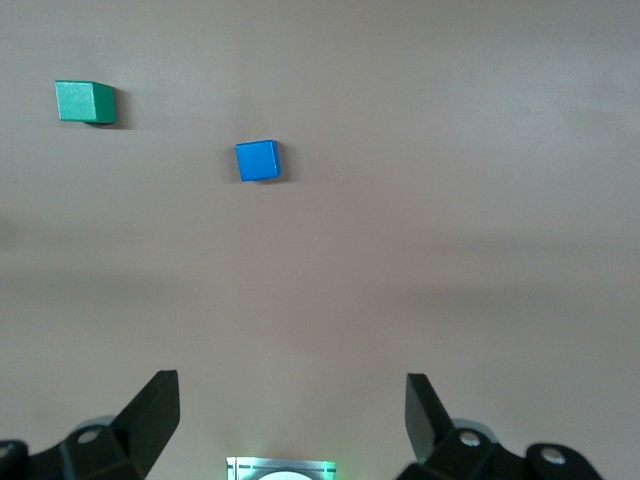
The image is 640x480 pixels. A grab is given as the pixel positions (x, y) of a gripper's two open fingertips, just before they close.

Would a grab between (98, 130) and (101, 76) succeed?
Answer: Yes

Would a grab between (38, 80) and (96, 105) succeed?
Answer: No

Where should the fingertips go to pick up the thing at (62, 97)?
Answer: [[72, 75], [103, 131]]

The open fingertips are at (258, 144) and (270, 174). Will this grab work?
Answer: No

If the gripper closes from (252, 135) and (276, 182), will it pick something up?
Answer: Yes

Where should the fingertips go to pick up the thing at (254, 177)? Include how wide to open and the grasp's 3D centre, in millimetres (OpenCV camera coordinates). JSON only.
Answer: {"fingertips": [[235, 164], [287, 156]], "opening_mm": 74, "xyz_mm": [-86, -113, 540]}

